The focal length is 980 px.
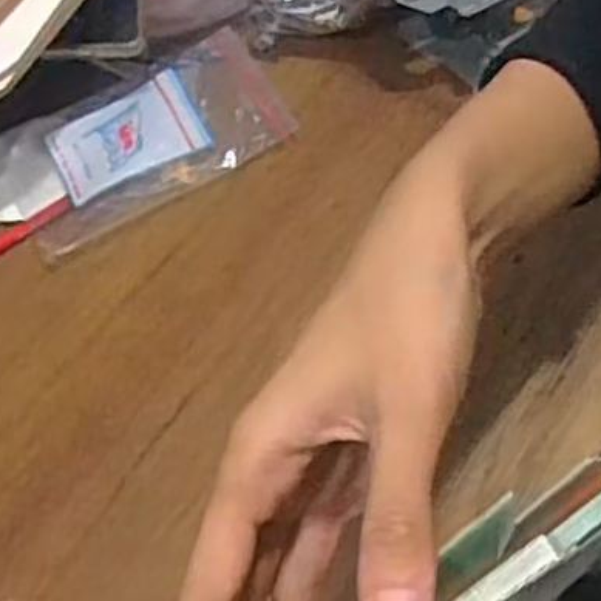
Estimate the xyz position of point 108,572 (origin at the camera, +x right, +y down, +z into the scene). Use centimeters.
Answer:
(-8.1, 11.5, 46.7)

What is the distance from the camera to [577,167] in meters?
0.325

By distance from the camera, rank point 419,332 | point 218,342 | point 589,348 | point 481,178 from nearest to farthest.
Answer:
point 419,332
point 481,178
point 589,348
point 218,342

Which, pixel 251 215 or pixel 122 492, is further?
pixel 251 215

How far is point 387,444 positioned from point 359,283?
0.045 meters

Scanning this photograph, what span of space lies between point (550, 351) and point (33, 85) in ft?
1.135

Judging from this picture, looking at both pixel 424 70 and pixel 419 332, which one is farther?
pixel 424 70

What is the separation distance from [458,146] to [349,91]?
0.274m

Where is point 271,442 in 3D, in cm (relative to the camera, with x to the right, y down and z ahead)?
(-0.7, 3.7, 27.3)

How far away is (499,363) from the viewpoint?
0.462m

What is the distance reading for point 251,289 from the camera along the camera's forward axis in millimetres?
519

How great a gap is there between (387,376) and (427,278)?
0.100 ft

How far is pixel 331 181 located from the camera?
54.2 cm

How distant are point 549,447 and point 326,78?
254 millimetres

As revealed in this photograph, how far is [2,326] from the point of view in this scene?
21.40 inches

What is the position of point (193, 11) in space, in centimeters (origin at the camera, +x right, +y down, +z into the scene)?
(-6.6, -17.7, 59.7)

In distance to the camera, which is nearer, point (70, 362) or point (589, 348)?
point (589, 348)

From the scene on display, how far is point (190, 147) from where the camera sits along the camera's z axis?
0.562m

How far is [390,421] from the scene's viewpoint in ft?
0.838

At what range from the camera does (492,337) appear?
0.465 m

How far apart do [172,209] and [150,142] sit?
1.72 inches

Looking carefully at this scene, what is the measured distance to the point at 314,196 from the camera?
1.770ft

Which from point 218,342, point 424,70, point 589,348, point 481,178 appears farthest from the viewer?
point 424,70
